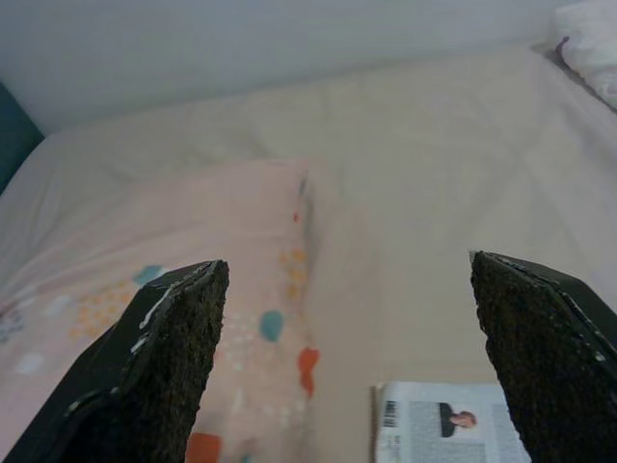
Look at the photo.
which one is more distant the point at (575,136) or the point at (26,85) Between the point at (575,136) and the point at (26,85), the one lying at greater depth is the point at (26,85).
In terms of distance to the camera, which is greater: the point at (568,196) or the point at (209,126)? Between the point at (209,126) and the point at (568,196), the one that lies farther from the camera is the point at (209,126).
How far back from the lens is the point at (18,308)? From where the picture was taken, the point at (18,308) is about 342 millimetres away.
What distance separates the point at (176,258) from the camera? From the viewpoint of this photo, the point at (176,258) is 368 millimetres away.
Estimate the true distance between the point at (209,126) and the point at (575,136). The direct distance between the point at (209,126) and the point at (575,136) works out to 637 millimetres.
